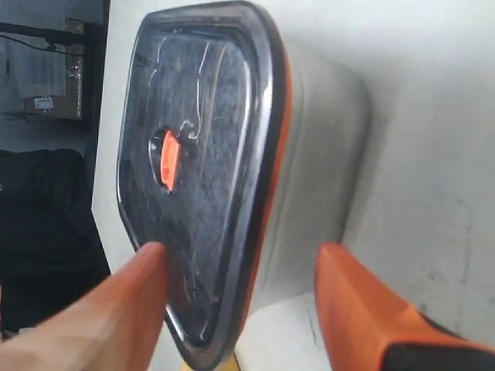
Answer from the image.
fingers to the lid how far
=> Roughly 0.068 metres
